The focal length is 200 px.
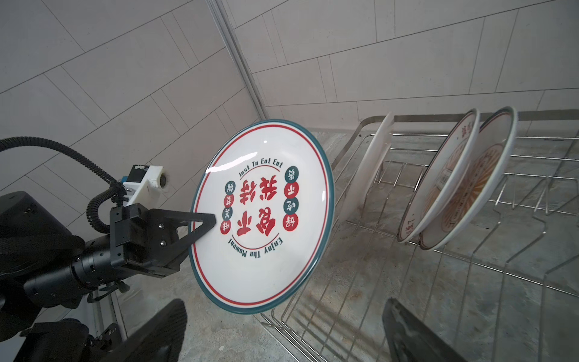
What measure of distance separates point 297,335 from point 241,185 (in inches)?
8.90

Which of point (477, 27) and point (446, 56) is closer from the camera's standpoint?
point (477, 27)

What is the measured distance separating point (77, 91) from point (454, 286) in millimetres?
833

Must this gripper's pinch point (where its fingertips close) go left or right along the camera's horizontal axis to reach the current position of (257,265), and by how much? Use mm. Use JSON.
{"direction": "left", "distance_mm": 21}

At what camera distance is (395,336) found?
0.08m

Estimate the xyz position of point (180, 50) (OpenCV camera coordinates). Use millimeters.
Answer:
(-298, -411, 615)

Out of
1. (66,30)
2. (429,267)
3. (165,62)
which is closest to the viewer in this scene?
(429,267)

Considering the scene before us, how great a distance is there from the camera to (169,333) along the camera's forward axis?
0.259ft

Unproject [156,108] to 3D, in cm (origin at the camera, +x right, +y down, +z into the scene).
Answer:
(-36.4, -24.2, 60.8)

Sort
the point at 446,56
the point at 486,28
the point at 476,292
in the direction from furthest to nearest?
the point at 446,56 > the point at 486,28 > the point at 476,292

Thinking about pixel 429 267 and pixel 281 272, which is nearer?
pixel 281 272

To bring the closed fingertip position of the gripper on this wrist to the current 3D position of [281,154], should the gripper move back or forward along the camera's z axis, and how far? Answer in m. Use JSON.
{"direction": "forward", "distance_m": 0.143}

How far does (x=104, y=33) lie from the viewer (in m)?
0.50

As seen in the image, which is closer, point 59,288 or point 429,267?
point 59,288

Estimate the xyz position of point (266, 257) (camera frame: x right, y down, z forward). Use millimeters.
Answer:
(-13, 61, 213)

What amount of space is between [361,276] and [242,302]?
213mm

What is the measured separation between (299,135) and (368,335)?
0.26 metres

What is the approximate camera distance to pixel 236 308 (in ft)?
0.66

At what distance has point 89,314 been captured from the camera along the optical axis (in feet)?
1.65

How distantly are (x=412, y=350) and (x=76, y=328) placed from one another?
499 millimetres

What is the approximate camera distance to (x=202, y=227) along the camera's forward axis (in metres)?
0.26

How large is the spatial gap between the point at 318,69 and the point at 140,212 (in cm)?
56.5

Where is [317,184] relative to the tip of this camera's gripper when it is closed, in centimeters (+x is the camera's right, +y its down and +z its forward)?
(3.8, -5.9, 9.8)

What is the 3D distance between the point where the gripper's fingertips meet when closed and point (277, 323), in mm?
276

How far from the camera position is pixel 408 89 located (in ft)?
1.55

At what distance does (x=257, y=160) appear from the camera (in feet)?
0.85

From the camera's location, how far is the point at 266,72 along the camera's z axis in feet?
2.32
